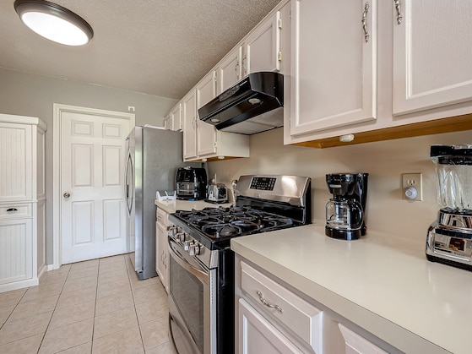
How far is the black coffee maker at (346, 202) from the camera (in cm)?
108.9
